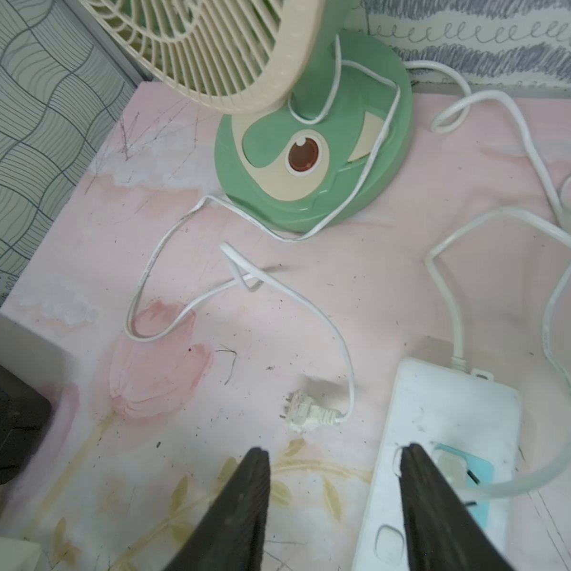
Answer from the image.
Which ways, and how much each, should the gripper shift so its fingertips land on the white plug at 452,465? (Unit: inches) Leave out the unit. Positive means right and down and forward.
Answer: (+2.8, +3.6, +2.5)
fingertips to the green desk fan at 313,148, full move in tool frame pls
(Unit: inches) Leave out the unit. Count right and down and forward as positive.
Answer: (-0.7, -2.3, +10.1)
What is the separation between the fingertips and the power strip at 447,409? (Unit: inches) Leave out the unit.
Answer: 5.2
